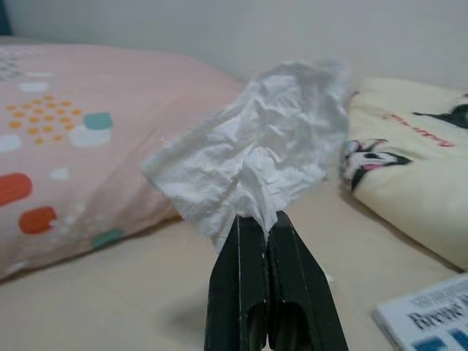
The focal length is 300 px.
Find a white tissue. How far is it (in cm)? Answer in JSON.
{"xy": [251, 160], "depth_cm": 11.1}
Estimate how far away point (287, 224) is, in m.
0.091
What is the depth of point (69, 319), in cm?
22.0
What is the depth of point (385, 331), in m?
0.239
